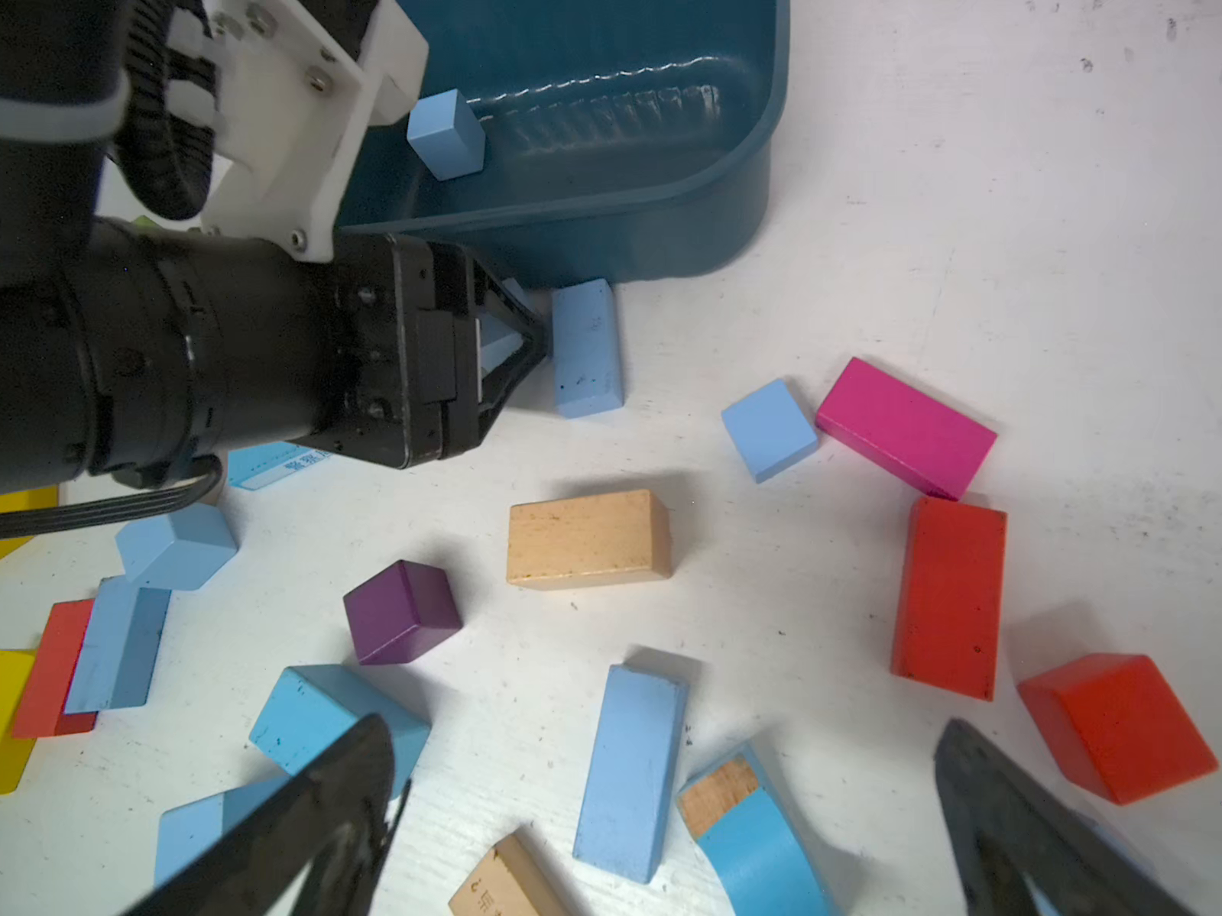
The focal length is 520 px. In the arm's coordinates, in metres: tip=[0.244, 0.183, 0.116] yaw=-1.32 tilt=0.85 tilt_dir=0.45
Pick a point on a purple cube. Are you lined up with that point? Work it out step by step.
Purple cube: at (400, 606)
Going straight down, the gripper lands at: (734, 705)
Gap right in the picture: about -0.129 m
Gap up in the picture: about 0.033 m
Picture right, in the arm's axes = (cos(yaw), sin(yaw)) = (cos(-1.32), sin(-1.32)) = (0.248, -0.969)
Picture up, in the arm's axes = (-sin(yaw), cos(yaw)) = (0.969, 0.248)
Move = gap right * picture right + gap up * picture up = -0.129 * (0.248, -0.969) + 0.033 * (0.969, 0.248) = (0.000, 0.133) m
New position = tip + move = (0.244, 0.183) + (0.000, 0.133) = (0.244, 0.316) m
Distance to move = sqrt(0.000^2 + 0.133^2) = 0.133 m
Lined up (within 0.02 m)? 0.133 >= 0.02, so no
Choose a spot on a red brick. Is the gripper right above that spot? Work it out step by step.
Red brick: at (946, 641)
Going straight down, the gripper lands at: (734, 705)
Gap right in the picture: about 0.075 m
Gap up in the picture: about 0.021 m
Picture right, in the arm's axes = (cos(yaw), sin(yaw)) = (cos(-1.32), sin(-1.32)) = (0.248, -0.969)
Picture up, in the arm's axes = (-sin(yaw), cos(yaw)) = (0.969, 0.248)
Move = gap right * picture right + gap up * picture up = 0.075 * (0.248, -0.969) + 0.021 * (0.969, 0.248) = (0.039, -0.067) m
New position = tip + move = (0.244, 0.183) + (0.039, -0.067) = (0.283, 0.116) m
Distance to move = sqrt(0.039^2 + (-0.067)^2) = 0.078 m
Lined up (within 0.02 m)? 0.078 >= 0.02, so no
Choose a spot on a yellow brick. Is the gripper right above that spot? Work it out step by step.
Yellow brick: at (589, 539)
Going straight down, the gripper lands at: (734, 705)
Gap right in the picture: about -0.050 m
Gap up in the picture: about 0.056 m
Picture right, in the arm's axes = (cos(yaw), sin(yaw)) = (cos(-1.32), sin(-1.32)) = (0.248, -0.969)
Picture up, in the arm's axes = (-sin(yaw), cos(yaw)) = (0.969, 0.248)
Move = gap right * picture right + gap up * picture up = -0.050 * (0.248, -0.969) + 0.056 * (0.969, 0.248) = (0.042, 0.062) m
New position = tip + move = (0.244, 0.183) + (0.042, 0.062) = (0.286, 0.245) m
Distance to move = sqrt(0.042^2 + 0.062^2) = 0.075 m
Lined up (within 0.02 m)? 0.075 >= 0.02, so no
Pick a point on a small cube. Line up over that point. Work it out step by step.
Small cube: at (446, 135)
Going straight down, the gripper lands at: (734, 705)
Gap right in the picture: about -0.145 m
Gap up in the picture: about 0.272 m
Picture right, in the arm's axes = (cos(yaw), sin(yaw)) = (cos(-1.32), sin(-1.32)) = (0.248, -0.969)
Picture up, in the arm's axes = (-sin(yaw), cos(yaw)) = (0.969, 0.248)
Move = gap right * picture right + gap up * picture up = -0.145 * (0.248, -0.969) + 0.272 * (0.969, 0.248) = (0.228, 0.208) m
New position = tip + move = (0.244, 0.183) + (0.228, 0.208) = (0.472, 0.391) m
Distance to move = sqrt(0.228^2 + 0.208^2) = 0.309 m
Lined up before the move (within 0.02 m)? 0.309 >= 0.02, so no
